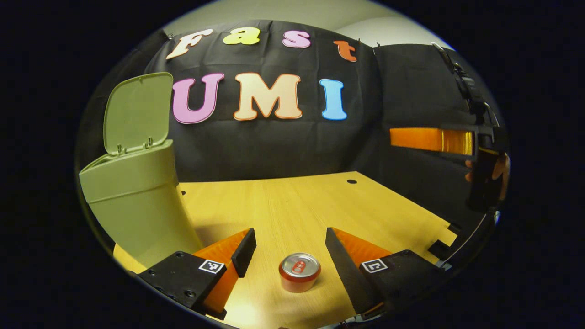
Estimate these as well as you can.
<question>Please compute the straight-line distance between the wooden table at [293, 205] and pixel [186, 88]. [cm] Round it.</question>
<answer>82 centimeters</answer>
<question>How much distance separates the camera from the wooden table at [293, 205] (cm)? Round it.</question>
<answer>49 centimeters</answer>
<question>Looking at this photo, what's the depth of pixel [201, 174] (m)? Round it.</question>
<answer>0.66 meters</answer>
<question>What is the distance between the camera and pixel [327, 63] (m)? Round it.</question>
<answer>0.63 meters</answer>
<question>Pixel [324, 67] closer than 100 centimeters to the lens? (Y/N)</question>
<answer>Y</answer>
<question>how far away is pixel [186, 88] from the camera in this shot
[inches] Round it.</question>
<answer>19 inches</answer>
